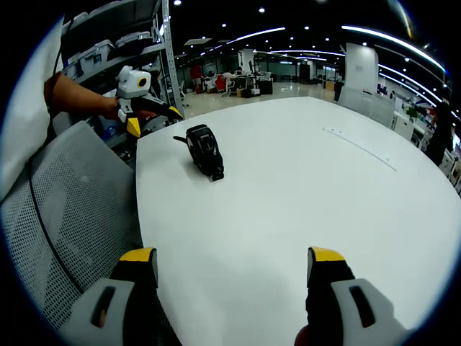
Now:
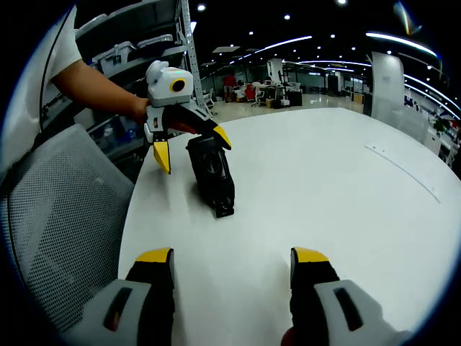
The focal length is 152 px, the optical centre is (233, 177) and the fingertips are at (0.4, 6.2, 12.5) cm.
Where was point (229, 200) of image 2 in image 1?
[219, 168]
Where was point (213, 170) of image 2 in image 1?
[209, 147]
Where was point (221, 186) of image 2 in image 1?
[213, 159]
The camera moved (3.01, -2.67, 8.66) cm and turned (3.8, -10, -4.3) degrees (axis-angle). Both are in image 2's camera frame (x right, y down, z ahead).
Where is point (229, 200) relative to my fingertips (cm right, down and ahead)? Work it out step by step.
Match in image 1: (219, 168)
Lens distortion: small
With the camera's turn undone = (219, 168) rotated by (-3.8, 10, 4.3) degrees = (246, 178)
Shift in y = 178 - 200 = -22 px
Pixels from centre = 178 - 177 = 1 px
Depth = (focal length * move down - pixels from centre * move ahead) / shift = (152 * (-2.67) - 1 * 8.66) / (-22) = (-405.84 - 8.66) / (-22) = -414.5 / (-22) = 18.8 cm
Right of the camera = (x - centre x) * depth / focal length = (229 - 233) * 18.8 / 152 = -0.5 cm
Down from the camera = (y - centre y) * depth / focal length = (200 - 177) * 18.8 / 152 = 2.8 cm
From the fingertips = (right, down, depth) - fingertips = (-0.5, 2.8, 18.8) - (0.4, 6.2, 12.5) = (-0.9, -3.4, 6.3) cm
Would the fingertips close on that exact spot? no
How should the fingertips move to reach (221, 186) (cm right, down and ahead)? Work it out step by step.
Match in image 1: (213, 159)
Lens distortion: small
With the camera's turn undone = (213, 159) rotated by (-3.8, 10, 4.3) degrees = (241, 169)
Shift in x = 241 - 221 = 20 px
Pixels from centre = 241 - 233 = 8 px
Depth = (focal length * move right - pixels from centre * move ahead) / shift = (152 * 3.01 - 8 * 8.66) / 20 = (457.52 - 69.28) / 20 = 388.24 / 20 = 19.4 cm
Right of the camera = (x - centre x) * depth / focal length = (221 - 233) * 19.4 / 152 = -1.5 cm
Down from the camera = (y - centre y) * depth / focal length = (186 - 177) * 19.4 / 152 = 1.1 cm
From the fingertips = (right, down, depth) - fingertips = (-1.5, 1.1, 19.4) - (0.4, 6.2, 12.5) = (-1.9, -5.1, 6.9) cm
Would the fingertips close on that exact spot? no
